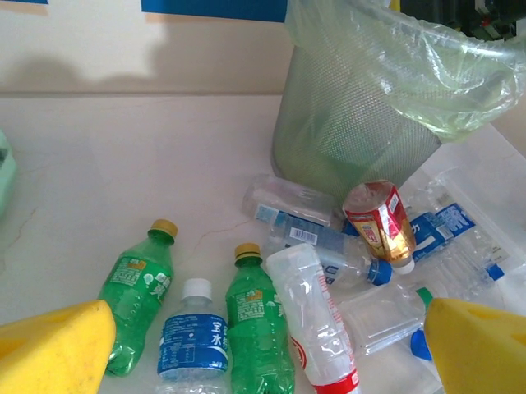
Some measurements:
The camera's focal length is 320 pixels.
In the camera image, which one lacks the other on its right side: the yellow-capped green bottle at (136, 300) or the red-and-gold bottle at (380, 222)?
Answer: the red-and-gold bottle
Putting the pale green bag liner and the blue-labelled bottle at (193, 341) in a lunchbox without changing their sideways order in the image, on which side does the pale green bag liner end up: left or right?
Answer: right
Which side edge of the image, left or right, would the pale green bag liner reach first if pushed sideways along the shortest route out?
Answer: right
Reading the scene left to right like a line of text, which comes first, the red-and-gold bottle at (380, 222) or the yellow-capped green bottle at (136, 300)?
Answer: the yellow-capped green bottle
